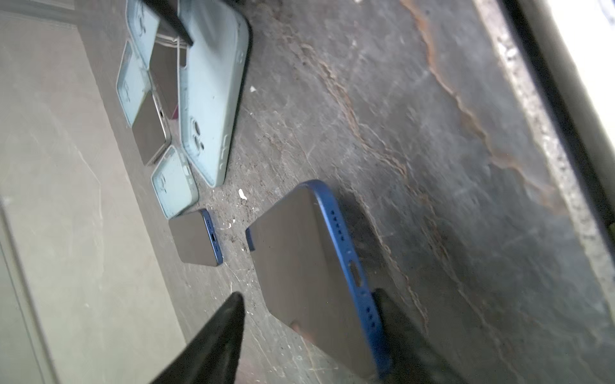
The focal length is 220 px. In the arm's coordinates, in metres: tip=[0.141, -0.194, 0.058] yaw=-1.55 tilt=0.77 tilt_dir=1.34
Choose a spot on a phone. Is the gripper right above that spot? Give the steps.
Phone: at (206, 247)
Spot straight below the gripper: (360, 254)
Error right in the image ≈ -0.211 m
Error up in the image ≈ -0.081 m (measured parallel to the ground, though from here the point appears above the landing spot)
Image right, in the arm's axes = (cos(yaw), sin(yaw)) = (cos(-1.55), sin(-1.55)) = (0.021, -1.000)
Image up, in the arm's axes = (-sin(yaw), cos(yaw)) = (1.000, 0.021)
Move = error right × image right + error up × image up = -0.211 × (0.021, -1.000) + (-0.081) × (1.000, 0.021) = (-0.085, 0.209) m
New position = tip + move = (0.141, -0.194) + (-0.085, 0.209) = (0.056, 0.015) m
Length of the move = √((-0.085)² + 0.209²) = 0.226 m
Lined up (within 0.02 m)? 0.226 ≥ 0.02, so no
